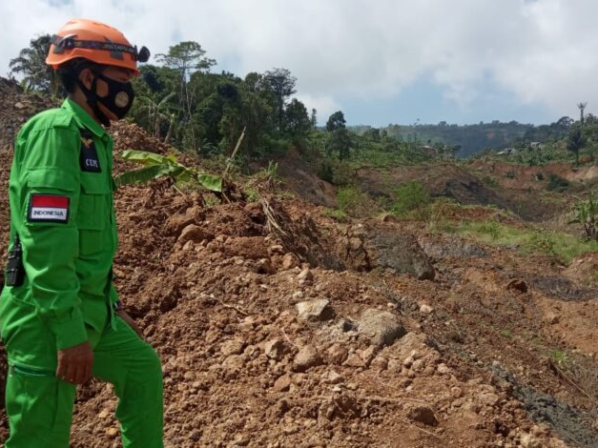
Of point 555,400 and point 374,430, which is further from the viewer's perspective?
point 555,400

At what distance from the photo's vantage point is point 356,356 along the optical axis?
3.49 meters

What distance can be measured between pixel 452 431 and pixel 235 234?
2.61m

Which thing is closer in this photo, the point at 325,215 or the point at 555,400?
the point at 555,400

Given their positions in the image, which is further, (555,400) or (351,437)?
(555,400)

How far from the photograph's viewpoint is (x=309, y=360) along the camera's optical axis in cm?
337

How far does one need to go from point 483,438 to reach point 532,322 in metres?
7.64

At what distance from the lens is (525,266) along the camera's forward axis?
14332 mm

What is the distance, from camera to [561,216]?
29.8 meters

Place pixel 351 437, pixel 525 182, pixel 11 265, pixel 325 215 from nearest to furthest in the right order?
pixel 11 265, pixel 351 437, pixel 325 215, pixel 525 182

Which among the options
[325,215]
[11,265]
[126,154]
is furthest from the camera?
[325,215]

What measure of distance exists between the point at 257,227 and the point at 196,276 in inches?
42.8

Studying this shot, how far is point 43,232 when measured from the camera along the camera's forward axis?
5.97 ft

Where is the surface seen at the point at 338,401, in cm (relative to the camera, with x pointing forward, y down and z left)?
(301, 86, -19)

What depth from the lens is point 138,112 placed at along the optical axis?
783 inches

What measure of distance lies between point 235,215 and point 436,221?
15.7 metres

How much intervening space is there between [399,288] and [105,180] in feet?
18.4

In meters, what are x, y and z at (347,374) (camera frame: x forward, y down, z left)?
(3.33, 0.81, -0.26)

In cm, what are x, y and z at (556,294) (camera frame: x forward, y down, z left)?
(1227, 138, -505)

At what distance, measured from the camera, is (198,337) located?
3731 mm

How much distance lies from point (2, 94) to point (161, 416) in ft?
35.0

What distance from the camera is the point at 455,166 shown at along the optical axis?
49.8m

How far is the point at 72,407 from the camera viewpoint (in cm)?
200
